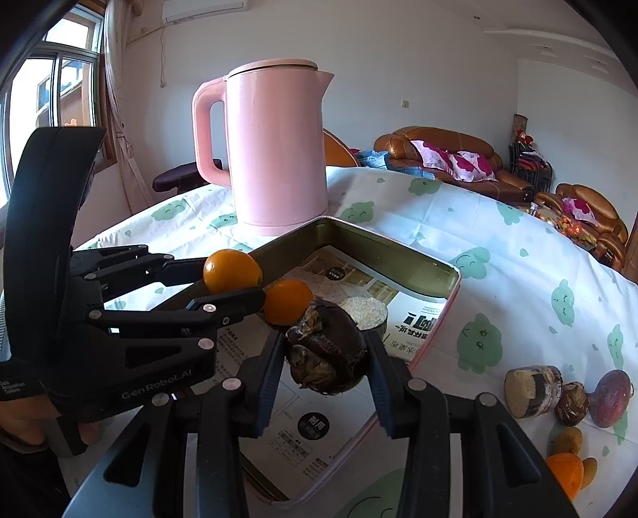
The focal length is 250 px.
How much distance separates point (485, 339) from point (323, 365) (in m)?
0.160

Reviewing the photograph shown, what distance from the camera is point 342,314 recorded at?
0.107 meters

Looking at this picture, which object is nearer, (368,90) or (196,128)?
(196,128)

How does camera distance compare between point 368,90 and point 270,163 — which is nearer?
point 270,163

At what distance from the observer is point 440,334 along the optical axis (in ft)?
0.596

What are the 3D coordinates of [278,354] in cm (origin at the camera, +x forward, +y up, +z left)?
(9.8, -3.4, 1.8)

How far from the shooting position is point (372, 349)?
9.7 cm

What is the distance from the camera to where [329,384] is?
0.317ft

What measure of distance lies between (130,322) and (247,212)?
253mm

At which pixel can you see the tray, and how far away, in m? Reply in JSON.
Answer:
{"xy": [399, 255], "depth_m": 0.211}

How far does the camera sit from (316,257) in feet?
0.846

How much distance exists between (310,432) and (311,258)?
0.174 m

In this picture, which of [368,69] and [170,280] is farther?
[368,69]

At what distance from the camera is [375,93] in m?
2.038

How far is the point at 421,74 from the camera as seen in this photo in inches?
77.51

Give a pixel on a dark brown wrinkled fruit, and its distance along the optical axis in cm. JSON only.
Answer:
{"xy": [325, 355], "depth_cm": 9.8}

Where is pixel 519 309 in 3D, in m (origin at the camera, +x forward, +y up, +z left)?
(0.192, -0.037, -0.207)

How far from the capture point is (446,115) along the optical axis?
2.329m

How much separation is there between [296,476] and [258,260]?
0.541ft

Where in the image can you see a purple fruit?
(610, 399)
